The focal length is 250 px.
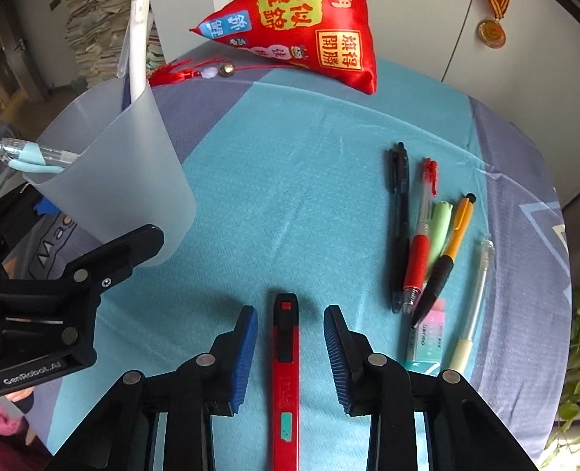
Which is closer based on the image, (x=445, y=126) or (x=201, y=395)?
(x=201, y=395)

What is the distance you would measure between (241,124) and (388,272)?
0.169 metres

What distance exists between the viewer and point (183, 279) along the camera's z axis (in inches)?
5.55

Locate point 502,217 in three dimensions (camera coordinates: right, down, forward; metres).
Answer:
(0.191, -0.019, 0.166)

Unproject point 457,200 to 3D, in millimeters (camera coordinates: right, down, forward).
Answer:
(138, -31, 173)

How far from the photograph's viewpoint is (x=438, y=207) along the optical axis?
0.157 m

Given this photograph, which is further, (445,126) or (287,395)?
(445,126)

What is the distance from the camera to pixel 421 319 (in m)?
0.114

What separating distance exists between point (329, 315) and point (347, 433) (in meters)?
0.070

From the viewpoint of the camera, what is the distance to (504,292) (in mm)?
137

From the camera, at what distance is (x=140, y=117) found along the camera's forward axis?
82 millimetres

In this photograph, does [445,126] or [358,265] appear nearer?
[358,265]

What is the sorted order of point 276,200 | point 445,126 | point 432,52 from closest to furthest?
1. point 276,200
2. point 445,126
3. point 432,52

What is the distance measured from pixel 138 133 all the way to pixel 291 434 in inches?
6.09

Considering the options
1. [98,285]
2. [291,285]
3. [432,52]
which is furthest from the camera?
[432,52]

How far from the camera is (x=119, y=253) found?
0.312 feet

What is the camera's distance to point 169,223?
0.130 m

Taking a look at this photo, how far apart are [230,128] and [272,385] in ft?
0.644

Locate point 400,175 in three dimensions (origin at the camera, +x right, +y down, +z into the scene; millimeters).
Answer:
(83, -46, 174)

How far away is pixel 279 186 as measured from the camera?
0.173 m

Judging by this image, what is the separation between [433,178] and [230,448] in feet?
0.744

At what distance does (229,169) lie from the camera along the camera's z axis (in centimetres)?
18.0

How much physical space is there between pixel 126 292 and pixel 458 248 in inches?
9.04
